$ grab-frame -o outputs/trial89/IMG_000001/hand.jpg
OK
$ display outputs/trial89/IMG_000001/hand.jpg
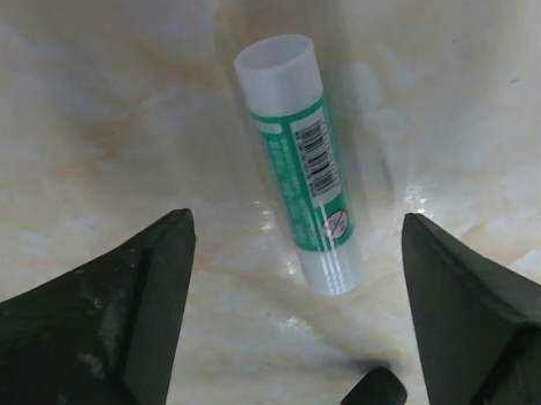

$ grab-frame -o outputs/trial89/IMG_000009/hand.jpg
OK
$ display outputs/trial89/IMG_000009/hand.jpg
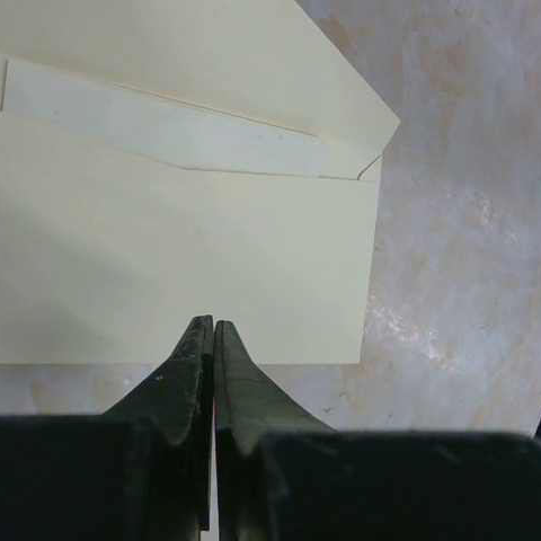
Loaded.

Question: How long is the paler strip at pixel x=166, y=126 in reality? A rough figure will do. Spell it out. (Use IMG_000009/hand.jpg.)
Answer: Six inches.

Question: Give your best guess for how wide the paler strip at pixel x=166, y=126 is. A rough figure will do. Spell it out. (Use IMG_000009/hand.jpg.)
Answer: One inch.

